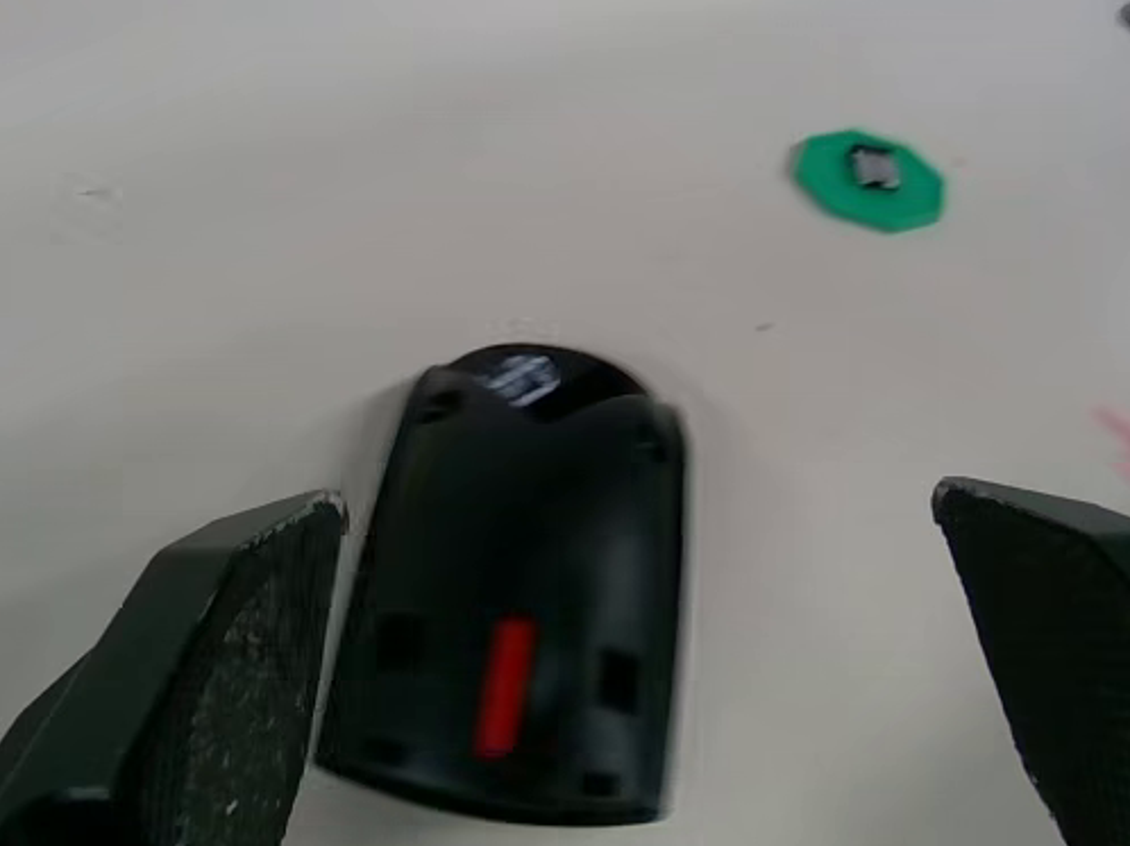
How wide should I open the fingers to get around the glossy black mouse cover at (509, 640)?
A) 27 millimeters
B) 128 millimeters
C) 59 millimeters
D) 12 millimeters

C

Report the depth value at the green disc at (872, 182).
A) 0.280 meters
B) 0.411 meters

A

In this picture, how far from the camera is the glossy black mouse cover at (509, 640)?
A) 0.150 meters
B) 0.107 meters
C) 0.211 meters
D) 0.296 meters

A

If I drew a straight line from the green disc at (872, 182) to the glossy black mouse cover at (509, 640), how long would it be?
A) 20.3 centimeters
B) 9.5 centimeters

A

